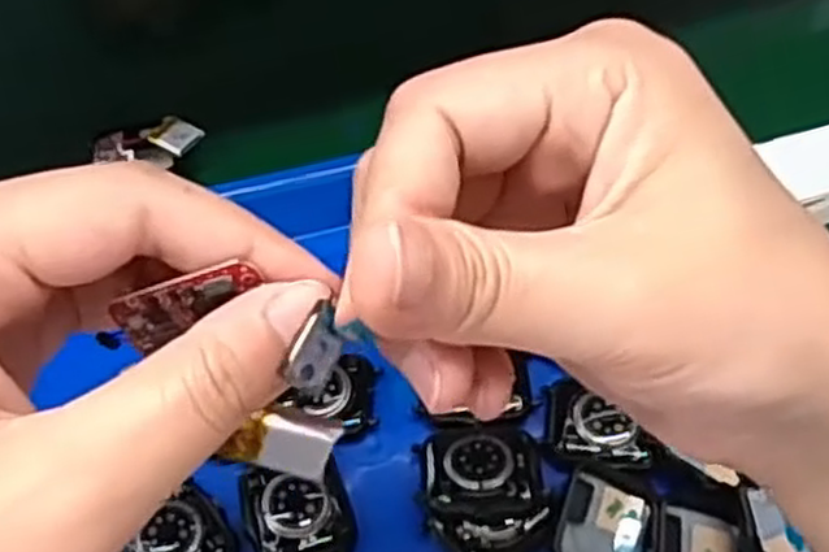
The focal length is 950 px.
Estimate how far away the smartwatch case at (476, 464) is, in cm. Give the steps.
Endpoints: (422, 469), (541, 469)
True span ≈ 4.3 cm
Span in pixels = 541 − 422 = 119 px
Depth = focal length × true span / span in pixels = 950 × 4.3 / 119 = 34.3 cm
